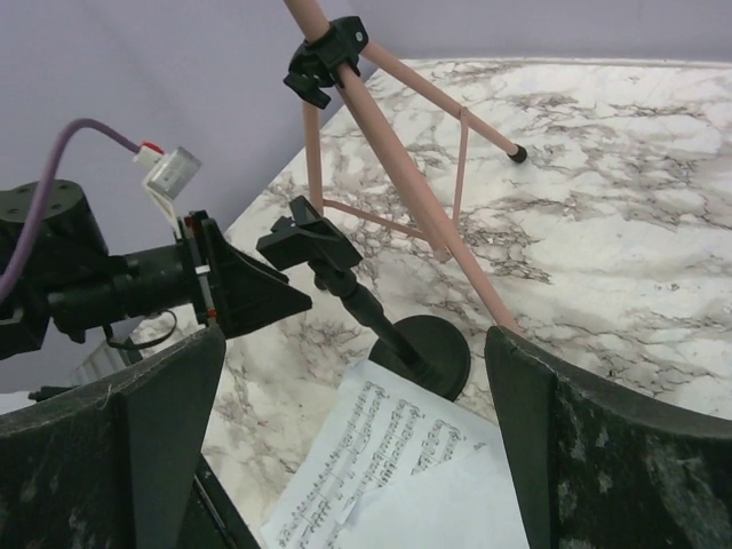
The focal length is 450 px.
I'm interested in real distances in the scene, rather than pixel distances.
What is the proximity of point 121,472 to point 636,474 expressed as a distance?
92 mm

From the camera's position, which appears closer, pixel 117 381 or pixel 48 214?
pixel 117 381

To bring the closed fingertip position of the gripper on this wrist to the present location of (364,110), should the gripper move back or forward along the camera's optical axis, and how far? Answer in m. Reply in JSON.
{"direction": "forward", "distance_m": 0.167}

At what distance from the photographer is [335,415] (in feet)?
1.505

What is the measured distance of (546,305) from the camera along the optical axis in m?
0.435

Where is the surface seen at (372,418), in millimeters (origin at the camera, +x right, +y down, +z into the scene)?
(3, 138, 440)

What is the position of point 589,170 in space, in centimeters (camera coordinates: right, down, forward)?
(24.9, -12.1, 50.3)

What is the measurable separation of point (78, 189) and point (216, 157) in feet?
1.567

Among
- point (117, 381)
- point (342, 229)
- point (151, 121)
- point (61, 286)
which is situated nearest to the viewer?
point (117, 381)

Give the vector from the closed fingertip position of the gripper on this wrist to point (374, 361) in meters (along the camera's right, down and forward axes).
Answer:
(0.011, 0.069, 0.322)

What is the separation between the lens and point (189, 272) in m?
0.376

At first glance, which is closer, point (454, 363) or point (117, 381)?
point (117, 381)

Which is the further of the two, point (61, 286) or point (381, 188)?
point (381, 188)

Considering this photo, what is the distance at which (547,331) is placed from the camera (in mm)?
420

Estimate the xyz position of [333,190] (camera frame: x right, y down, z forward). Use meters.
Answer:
(-0.058, -0.139, 0.715)

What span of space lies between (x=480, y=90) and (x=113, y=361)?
2.389 ft

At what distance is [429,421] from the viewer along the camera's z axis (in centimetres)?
41.1

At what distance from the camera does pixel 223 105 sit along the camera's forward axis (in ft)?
2.490

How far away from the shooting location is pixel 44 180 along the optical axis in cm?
31.8

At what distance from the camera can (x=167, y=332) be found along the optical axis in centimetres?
70.2

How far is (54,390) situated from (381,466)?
14.01 inches

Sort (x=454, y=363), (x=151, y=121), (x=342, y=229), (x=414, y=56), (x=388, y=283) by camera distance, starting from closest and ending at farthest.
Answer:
(x=454, y=363) → (x=388, y=283) → (x=342, y=229) → (x=151, y=121) → (x=414, y=56)

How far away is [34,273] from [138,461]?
31.2 cm

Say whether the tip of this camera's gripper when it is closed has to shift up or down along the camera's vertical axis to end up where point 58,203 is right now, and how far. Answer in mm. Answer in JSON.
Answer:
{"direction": "up", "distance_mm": 73}

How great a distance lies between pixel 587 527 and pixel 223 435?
0.519 m

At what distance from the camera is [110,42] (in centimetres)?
62.9

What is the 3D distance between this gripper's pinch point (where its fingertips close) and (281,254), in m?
0.170
